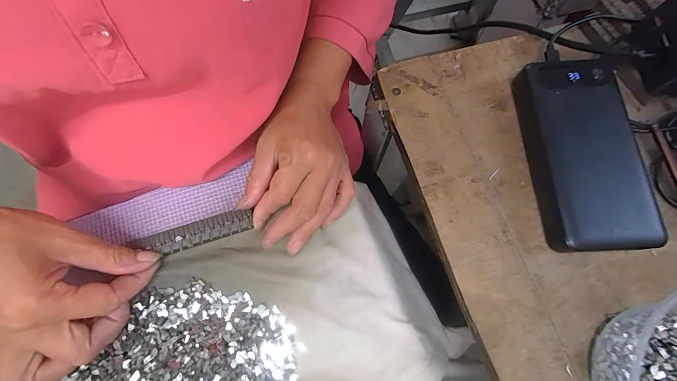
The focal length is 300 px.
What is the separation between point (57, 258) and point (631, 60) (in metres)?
0.465

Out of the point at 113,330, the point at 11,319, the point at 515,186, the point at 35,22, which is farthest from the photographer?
the point at 515,186

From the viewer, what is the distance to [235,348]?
0.226m

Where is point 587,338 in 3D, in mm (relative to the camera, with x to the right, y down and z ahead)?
(178, 106, 213)

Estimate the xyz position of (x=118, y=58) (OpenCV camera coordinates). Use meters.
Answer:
(-0.117, -0.070, 0.161)

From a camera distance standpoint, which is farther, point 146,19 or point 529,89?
point 529,89

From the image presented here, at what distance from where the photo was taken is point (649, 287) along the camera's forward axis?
22.4 centimetres

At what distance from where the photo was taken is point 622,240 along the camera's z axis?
214mm

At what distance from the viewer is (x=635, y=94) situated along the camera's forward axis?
266 millimetres

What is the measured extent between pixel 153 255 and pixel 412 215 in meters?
0.296

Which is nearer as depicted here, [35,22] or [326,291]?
[35,22]

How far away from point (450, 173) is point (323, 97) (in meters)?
0.127

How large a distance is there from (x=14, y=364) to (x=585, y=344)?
0.375m

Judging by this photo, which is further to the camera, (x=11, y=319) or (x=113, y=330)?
(x=113, y=330)

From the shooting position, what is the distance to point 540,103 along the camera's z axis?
23.7 cm

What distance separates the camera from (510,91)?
270 millimetres

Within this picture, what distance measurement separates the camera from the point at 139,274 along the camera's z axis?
227mm

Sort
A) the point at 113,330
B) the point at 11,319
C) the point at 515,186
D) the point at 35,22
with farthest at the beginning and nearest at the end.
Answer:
the point at 515,186
the point at 113,330
the point at 11,319
the point at 35,22

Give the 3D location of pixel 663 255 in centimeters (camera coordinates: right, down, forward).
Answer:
(25.3, 5.1, 23.1)

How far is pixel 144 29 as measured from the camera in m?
0.153

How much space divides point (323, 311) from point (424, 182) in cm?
13.2

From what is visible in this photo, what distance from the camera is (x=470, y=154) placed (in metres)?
0.252

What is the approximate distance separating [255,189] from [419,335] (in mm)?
181
